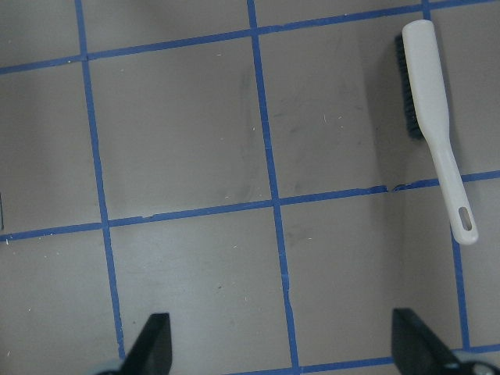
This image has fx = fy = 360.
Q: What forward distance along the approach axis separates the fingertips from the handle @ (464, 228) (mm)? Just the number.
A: 252
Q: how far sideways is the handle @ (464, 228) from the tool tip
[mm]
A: 227 right
